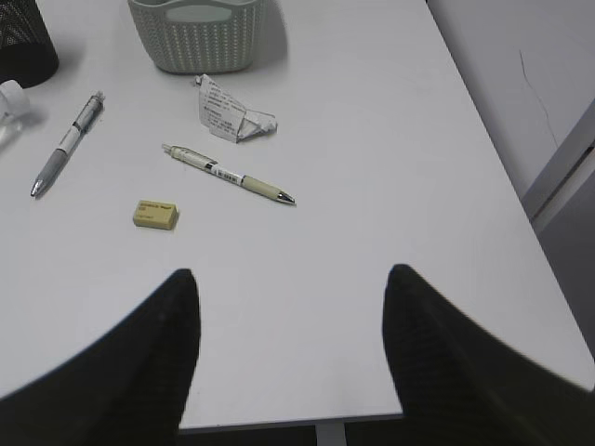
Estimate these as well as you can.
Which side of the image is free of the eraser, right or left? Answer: right
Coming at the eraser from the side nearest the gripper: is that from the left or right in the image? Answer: right
